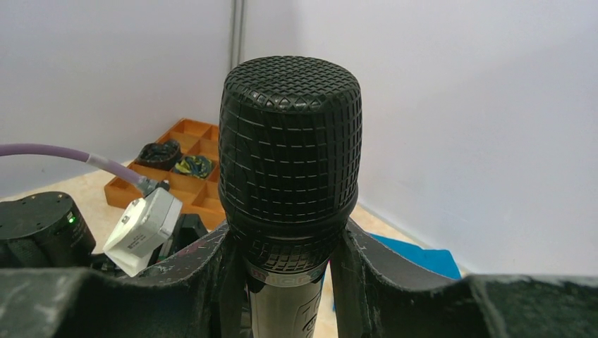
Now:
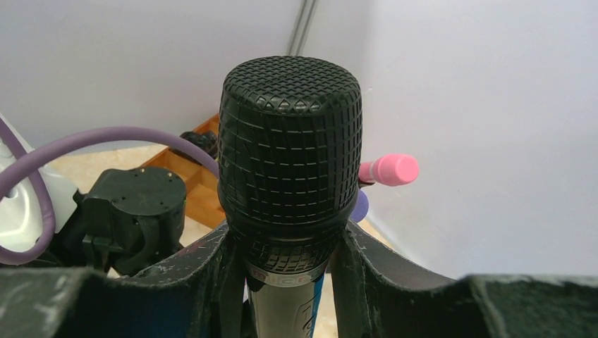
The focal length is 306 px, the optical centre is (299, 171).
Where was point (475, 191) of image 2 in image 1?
[418, 140]
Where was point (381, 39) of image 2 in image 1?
[309, 25]
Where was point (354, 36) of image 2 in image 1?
[286, 28]
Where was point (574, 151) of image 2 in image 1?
[483, 84]
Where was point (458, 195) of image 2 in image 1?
[405, 148]
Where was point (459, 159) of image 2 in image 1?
[398, 115]
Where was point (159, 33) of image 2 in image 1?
[102, 57]
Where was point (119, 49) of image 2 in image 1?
[66, 79]
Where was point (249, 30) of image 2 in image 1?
[189, 41]
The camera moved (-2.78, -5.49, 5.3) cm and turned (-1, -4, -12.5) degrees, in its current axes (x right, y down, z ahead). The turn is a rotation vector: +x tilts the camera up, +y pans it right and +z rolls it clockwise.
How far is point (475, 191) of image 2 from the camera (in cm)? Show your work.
In image 1: (418, 140)
Lens distortion: small
Without the rotation = (418, 140) rotated by (1, 4, 12.5) degrees = (448, 163)
Disparity in y = 163 - 191 = -28 px
Pixels from centre = 163 - 171 = -8 px
Depth = (focal length * move down - pixels from centre * move ahead) / disparity = (306 * (-5.49) - (-8) * 5.3) / (-28) = (-1679.94 - (-42.4)) / (-28) = -1637.54 / (-28) = 58.5 cm
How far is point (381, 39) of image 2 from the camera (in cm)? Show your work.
In image 1: (309, 25)
Lens distortion: small
Without the rotation = (309, 25) rotated by (1, 4, 12.5) degrees = (363, 25)
Disparity in x = 363 - 381 = -18 px
Pixels from centre = 363 - 299 = 64 px
Depth = (focal length * move right - pixels from centre * move ahead) / disparity = (306 * (-2.78) - 64 * 5.3) / (-18) = (-850.68 - 339.2) / (-18) = -1189.88 / (-18) = 66.1 cm
